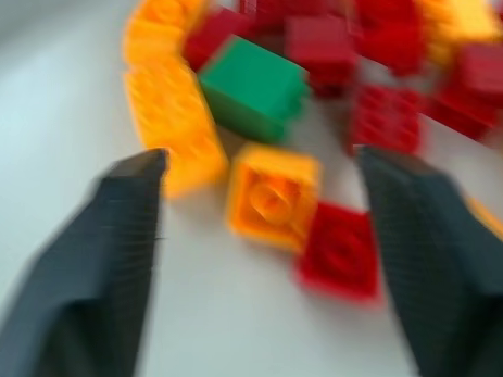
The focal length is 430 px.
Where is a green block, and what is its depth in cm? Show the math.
Pixel: (254, 88)
Edge pixels: (229, 129), (271, 53)
Size in the image = √((271 - 229)² + (129 - 53)²) = 87 px
True size ≈ 3.9 cm
Depth = focal length × true size / size in the image = 430 × 3.9 / 87 = 19.3 cm
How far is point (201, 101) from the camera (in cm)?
17.4
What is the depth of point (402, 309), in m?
0.080
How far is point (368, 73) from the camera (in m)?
0.214
